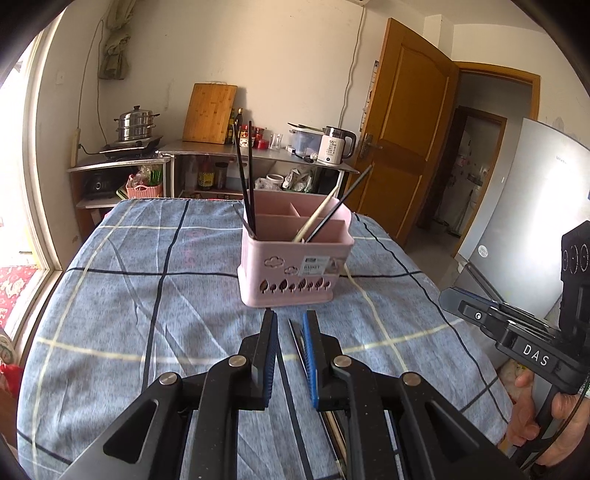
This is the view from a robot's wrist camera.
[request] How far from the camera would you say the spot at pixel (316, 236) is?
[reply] 33.2 centimeters
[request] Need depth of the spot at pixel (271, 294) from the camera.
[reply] 32.1 centimeters
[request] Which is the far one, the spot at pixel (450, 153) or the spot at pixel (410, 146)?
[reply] The spot at pixel (450, 153)
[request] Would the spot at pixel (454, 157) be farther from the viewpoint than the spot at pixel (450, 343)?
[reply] Yes
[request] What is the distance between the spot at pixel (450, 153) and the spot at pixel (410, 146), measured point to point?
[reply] 179.5 centimeters
